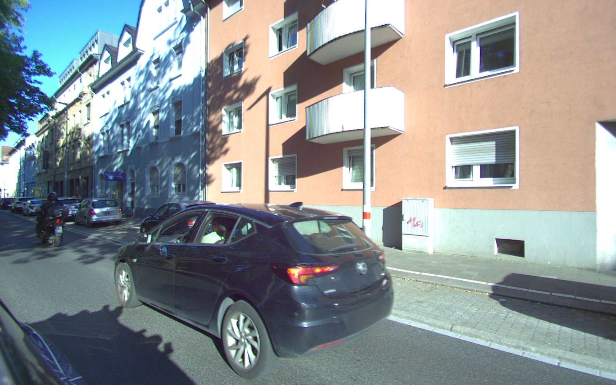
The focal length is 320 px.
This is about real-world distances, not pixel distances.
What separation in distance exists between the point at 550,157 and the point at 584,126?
815 mm

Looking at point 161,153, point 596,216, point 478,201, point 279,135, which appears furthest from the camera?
point 161,153

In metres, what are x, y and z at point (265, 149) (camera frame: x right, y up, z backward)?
(-1.57, 1.69, -13.29)

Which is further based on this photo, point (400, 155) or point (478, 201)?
point (400, 155)

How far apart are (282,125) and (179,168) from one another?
913 centimetres

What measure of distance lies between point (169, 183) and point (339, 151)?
41.5 ft

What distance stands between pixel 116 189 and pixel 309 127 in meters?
23.0

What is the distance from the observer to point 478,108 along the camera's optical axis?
313 inches

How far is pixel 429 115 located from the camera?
28.8ft

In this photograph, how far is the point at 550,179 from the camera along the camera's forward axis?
275 inches

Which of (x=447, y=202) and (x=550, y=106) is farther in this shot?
(x=447, y=202)

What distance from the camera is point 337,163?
1080 centimetres

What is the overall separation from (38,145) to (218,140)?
52.3 meters

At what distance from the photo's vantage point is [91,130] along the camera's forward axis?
29.8 meters

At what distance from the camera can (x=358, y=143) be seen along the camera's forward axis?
10.2 m

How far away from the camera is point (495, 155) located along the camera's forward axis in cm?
784

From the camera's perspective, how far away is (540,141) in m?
7.09

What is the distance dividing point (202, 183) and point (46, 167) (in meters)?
39.7

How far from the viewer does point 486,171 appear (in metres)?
8.15

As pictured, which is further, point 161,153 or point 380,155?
point 161,153

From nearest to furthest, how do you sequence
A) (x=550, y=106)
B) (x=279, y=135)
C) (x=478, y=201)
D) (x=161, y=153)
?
(x=550, y=106) < (x=478, y=201) < (x=279, y=135) < (x=161, y=153)

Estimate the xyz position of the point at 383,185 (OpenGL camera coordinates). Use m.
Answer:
(2.42, 0.17, -9.66)

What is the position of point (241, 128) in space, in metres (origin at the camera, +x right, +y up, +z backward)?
(-2.80, 2.78, -14.49)
